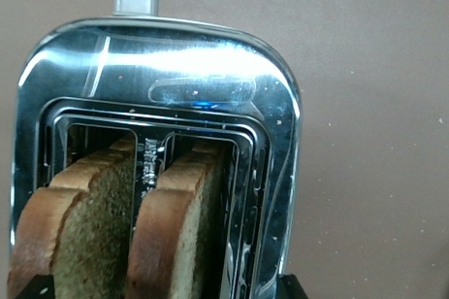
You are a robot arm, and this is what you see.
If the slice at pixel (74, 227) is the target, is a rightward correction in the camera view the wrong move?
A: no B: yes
B: yes
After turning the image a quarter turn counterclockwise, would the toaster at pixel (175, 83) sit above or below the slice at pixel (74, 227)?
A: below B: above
B: above
